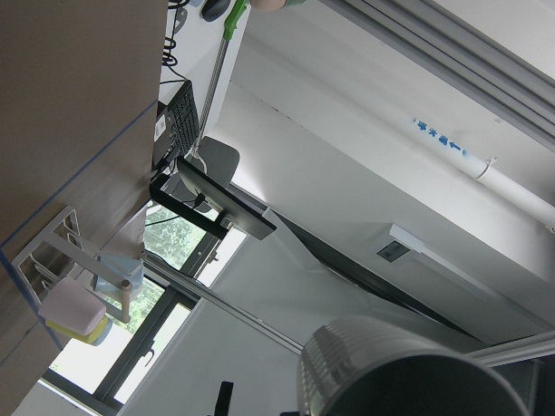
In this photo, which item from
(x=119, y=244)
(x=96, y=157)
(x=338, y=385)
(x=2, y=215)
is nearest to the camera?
(x=338, y=385)

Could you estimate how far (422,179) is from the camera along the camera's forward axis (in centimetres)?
251.4

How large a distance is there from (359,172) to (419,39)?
2031 mm

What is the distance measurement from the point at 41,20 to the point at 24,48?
34mm

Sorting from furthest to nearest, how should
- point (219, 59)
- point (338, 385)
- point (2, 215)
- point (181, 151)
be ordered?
point (181, 151)
point (219, 59)
point (2, 215)
point (338, 385)

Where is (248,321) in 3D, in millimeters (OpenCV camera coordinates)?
(-104, 400, 1485)

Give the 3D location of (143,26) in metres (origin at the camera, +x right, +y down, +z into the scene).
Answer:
(-0.198, -0.269, 0.625)

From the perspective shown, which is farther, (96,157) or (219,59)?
(219,59)

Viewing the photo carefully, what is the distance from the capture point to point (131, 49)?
63.3 centimetres

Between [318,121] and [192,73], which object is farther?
[318,121]

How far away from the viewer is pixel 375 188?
2.54 meters

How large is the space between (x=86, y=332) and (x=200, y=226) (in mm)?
652

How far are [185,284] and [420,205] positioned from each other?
1.56m

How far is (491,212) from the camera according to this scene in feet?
8.40

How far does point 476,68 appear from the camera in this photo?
490mm

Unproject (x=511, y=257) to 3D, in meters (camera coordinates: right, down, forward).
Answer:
(1.358, 0.291, 2.458)

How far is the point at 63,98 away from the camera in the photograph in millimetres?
546

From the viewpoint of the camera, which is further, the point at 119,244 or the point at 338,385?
the point at 119,244

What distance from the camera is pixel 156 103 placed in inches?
32.96

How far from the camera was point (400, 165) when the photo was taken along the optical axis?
251.5 cm

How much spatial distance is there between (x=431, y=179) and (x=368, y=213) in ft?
1.44

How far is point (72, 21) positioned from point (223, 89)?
47.72 inches

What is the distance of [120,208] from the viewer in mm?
999
